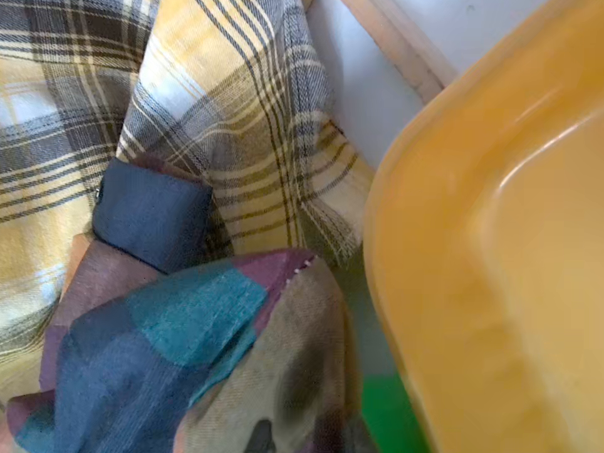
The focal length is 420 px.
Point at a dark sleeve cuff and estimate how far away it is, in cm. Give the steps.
Position in the image: (155, 207)
Edge pixels: (140, 259), (163, 173)
Size in the image = √((163 - 140)² + (259 - 173)²) = 89 px
Real size ≈ 4.7 cm
Depth = focal length · real size / size in the image = 420 · 4.7 / 89 = 22.2 cm
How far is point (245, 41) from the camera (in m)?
0.259
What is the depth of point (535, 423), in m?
0.161
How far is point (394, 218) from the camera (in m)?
0.154
